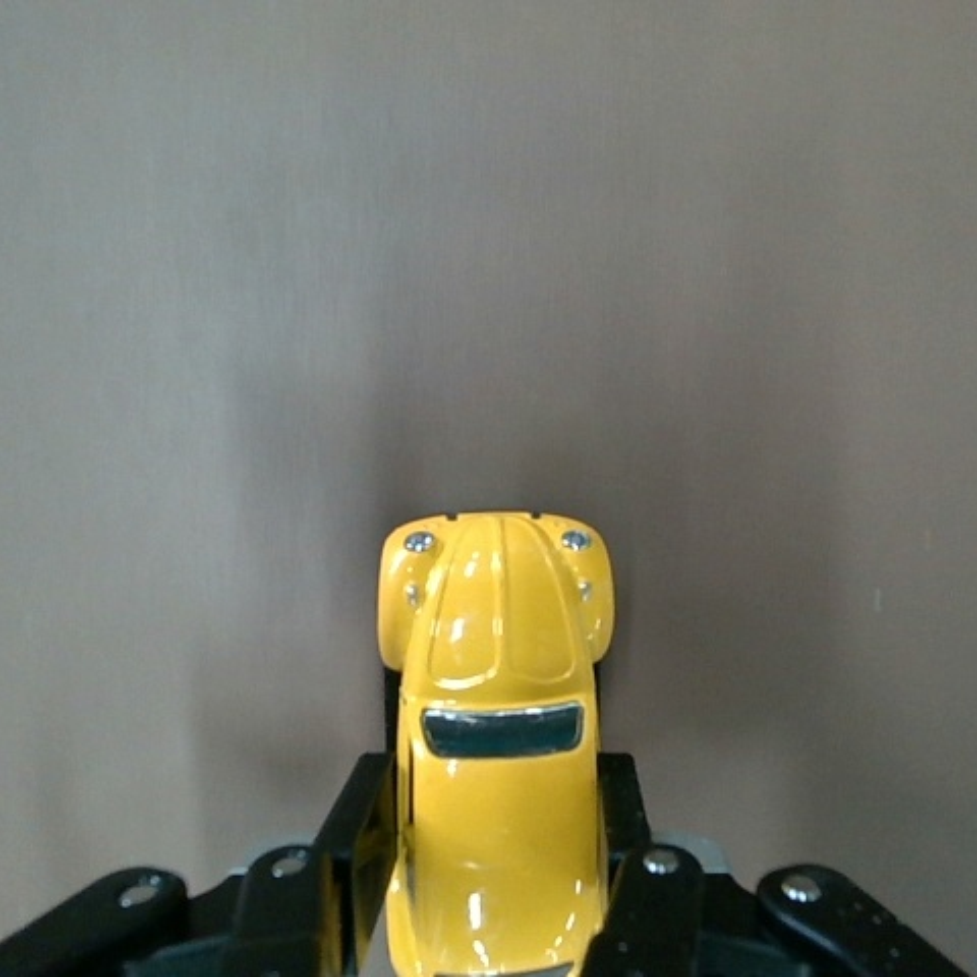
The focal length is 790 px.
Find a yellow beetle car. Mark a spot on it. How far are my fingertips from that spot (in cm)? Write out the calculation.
Where the fingertips would meet: pixel (494, 795), depth ≈ 16.4 cm
Yellow beetle car: pixel (493, 599), depth ≈ 14.5 cm
Forward = object depth - fingertip depth = 14.5 - 16.4 = -1.9 cm
Right of the fingertips ≈ 0.1 cm
Down from the fingertips ≈ -4.4 cm
Distance = sqrt(forward^2 + right^2 + down^2) = sqrt((-1.9)^2 + 0.1^2 + (-4.4)^2) = 4.8 cm
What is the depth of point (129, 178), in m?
0.158
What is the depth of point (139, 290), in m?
0.160
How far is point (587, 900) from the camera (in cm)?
14.5
